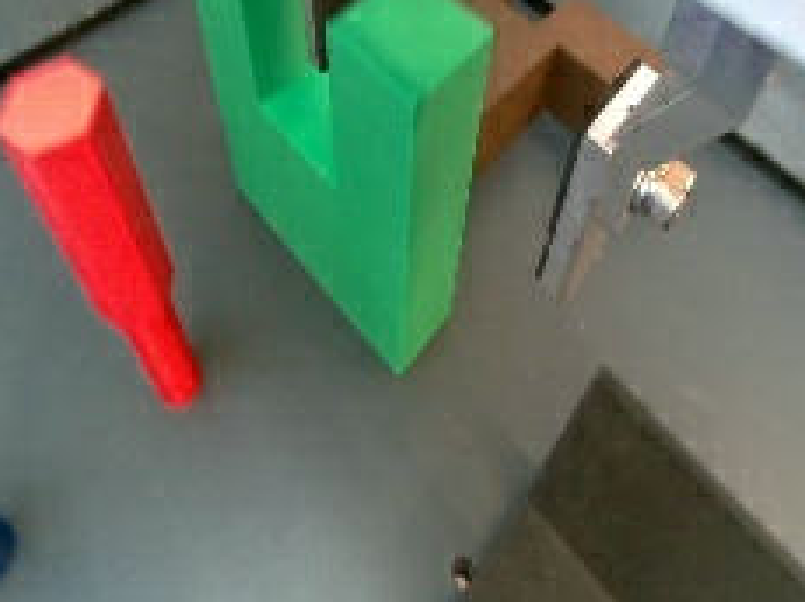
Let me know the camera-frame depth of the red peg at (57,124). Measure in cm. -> 11.5 cm
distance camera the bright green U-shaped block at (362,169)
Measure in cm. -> 15.3 cm
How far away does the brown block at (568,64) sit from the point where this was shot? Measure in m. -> 0.249 m
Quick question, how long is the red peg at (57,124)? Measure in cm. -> 9.9 cm
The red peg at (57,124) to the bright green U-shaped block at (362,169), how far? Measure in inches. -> 2.9 in
